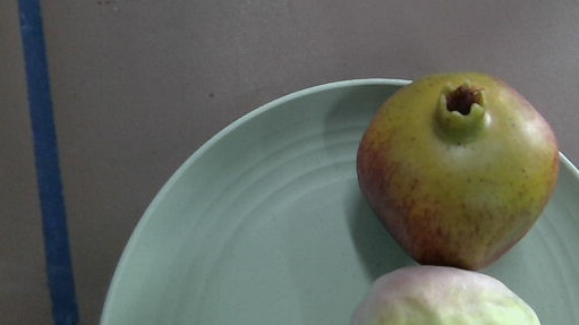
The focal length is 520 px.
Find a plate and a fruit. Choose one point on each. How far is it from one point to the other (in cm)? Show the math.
Plate: pixel (252, 258), depth ≈ 22.8 cm
Fruit: pixel (458, 154), depth ≈ 18.0 cm
Difference in the image plane ≈ 9.3 cm
Depth difference = 22.8 − 18.0 = 4.8 cm
Distance = √(difference in the image plane² + depth difference²) = √(9.3² + 4.8²) = 10.5 cm
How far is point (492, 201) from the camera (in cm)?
17.9
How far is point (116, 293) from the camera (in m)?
0.198
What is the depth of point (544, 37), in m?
0.291
